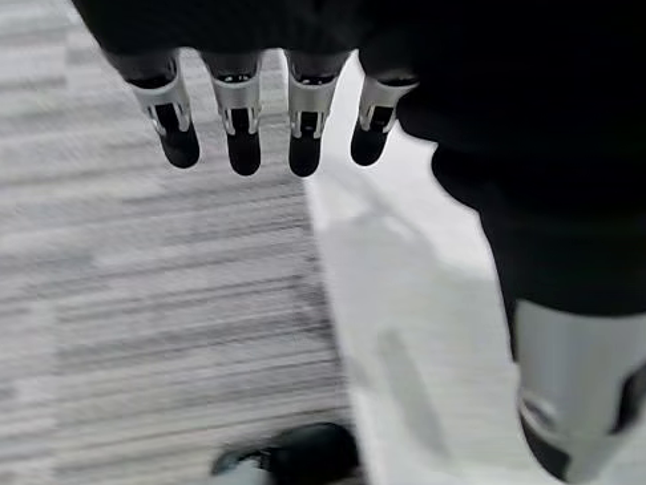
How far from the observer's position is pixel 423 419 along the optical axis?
0.615 feet

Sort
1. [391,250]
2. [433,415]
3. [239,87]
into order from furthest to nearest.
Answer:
1. [391,250]
2. [433,415]
3. [239,87]

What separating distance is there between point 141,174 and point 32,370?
1.041 ft

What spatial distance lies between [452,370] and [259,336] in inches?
15.53

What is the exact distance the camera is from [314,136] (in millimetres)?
180

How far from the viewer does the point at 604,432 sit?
2.94 inches

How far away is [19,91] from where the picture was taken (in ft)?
2.32

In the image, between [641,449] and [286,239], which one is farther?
[286,239]

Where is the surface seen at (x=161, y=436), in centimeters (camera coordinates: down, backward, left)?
(24.1, -49.7, 20.0)

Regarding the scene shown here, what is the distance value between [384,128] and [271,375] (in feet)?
1.45

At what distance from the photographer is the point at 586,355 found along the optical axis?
65 millimetres

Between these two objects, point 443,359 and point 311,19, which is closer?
point 311,19

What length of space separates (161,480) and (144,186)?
1.367ft

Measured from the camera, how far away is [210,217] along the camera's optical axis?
626 millimetres

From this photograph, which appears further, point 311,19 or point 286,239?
point 286,239

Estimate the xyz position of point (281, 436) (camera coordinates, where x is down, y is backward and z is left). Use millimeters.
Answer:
(243, -508, 53)

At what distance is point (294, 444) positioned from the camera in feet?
1.64

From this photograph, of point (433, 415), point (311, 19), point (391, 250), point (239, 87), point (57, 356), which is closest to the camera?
point (311, 19)

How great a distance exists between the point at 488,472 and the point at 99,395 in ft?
1.63

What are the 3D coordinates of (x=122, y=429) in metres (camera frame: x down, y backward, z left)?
(0.233, -0.496, 0.249)

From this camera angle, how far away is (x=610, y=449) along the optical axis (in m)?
0.08

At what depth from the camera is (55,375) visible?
1.693 ft

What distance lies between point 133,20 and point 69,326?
58.5 centimetres
